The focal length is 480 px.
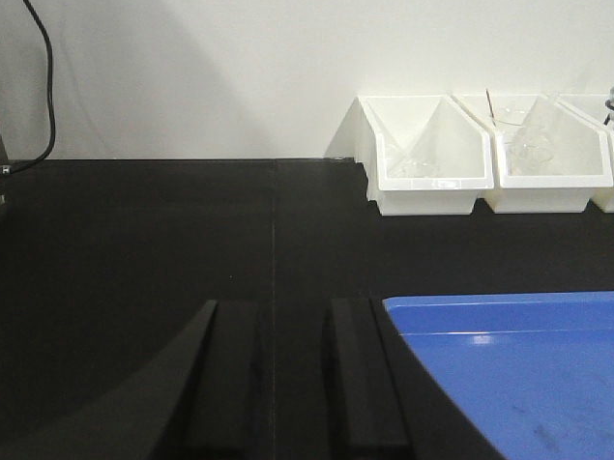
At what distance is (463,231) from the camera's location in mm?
643

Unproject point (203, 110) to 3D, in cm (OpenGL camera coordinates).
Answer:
(-16.9, 19.5, -76.9)

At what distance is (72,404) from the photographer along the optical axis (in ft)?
1.309

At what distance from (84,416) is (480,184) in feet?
2.054

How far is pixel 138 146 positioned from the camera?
0.791 m

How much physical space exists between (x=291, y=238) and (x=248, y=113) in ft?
0.884

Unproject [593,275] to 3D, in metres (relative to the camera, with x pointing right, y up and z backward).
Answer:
(0.329, -0.052, -0.566)

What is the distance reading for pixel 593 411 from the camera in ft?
1.337

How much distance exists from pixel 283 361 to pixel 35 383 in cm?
21.4

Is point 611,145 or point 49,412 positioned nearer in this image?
point 49,412

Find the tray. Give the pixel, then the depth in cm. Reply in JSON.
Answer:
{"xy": [519, 375], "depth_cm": 43.7}

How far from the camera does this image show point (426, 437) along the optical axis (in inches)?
2.71

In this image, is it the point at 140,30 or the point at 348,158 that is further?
the point at 348,158

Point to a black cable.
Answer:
[49,85]

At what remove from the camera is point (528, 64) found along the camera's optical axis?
779mm

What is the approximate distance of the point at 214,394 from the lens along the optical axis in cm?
8.1

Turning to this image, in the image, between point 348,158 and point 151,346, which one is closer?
point 151,346

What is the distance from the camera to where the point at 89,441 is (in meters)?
0.063

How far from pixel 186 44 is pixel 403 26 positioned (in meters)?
0.334
